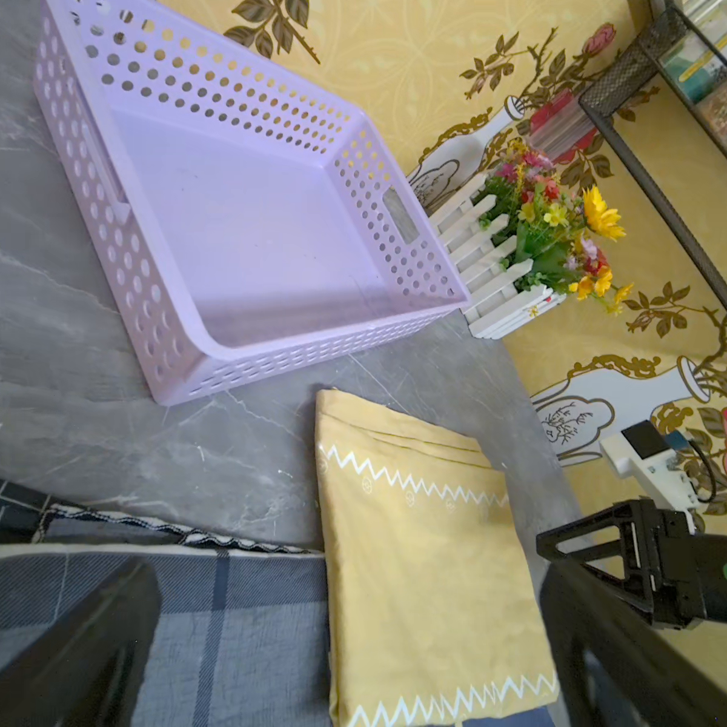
How should the jaws travel relative to themselves to get to the yellow cloth located at 439,634?
=> 6.9 cm right, 21.2 cm down and 11.1 cm forward, relative to the hand.
